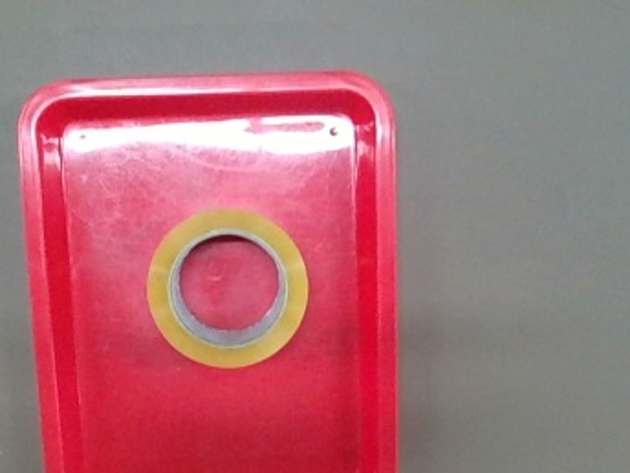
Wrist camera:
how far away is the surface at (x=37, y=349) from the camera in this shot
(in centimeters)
49.8 cm
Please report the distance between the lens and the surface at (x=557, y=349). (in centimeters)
56.9 cm
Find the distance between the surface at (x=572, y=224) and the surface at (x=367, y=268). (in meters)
0.164 m
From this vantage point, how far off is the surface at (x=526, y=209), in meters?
0.562 m
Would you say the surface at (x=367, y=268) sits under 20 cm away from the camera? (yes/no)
no
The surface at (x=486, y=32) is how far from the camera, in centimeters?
55.3 cm
